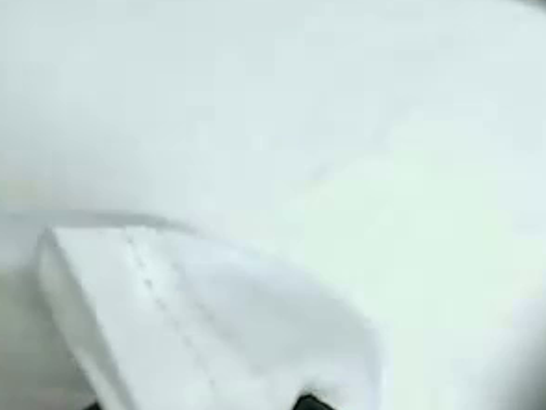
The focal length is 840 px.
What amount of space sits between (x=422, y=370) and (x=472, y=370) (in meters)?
0.021

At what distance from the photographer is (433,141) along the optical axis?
0.398 metres

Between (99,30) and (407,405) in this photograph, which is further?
(99,30)

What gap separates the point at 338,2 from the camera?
43.1 centimetres

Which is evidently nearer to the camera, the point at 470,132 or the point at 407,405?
the point at 407,405

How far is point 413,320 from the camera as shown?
0.354 m

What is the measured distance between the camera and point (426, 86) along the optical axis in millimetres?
412

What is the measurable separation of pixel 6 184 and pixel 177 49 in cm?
10.5

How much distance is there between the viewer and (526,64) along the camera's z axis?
42.5 cm

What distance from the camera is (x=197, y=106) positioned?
0.394 metres

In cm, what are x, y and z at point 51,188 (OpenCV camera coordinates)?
(-9.7, -0.7, 36.6)

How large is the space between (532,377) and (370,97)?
0.150 meters

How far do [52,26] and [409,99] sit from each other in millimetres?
174

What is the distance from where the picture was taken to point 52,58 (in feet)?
1.306

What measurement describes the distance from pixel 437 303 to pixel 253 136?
0.371 feet

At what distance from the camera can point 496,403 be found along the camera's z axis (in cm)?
34.1

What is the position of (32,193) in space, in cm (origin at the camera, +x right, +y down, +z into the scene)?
(-10.4, -0.5, 36.4)

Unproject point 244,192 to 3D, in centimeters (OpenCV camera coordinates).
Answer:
(-1.3, -0.6, 37.5)

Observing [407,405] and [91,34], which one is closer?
[407,405]

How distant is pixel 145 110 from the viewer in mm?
390

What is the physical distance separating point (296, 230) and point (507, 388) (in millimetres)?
112
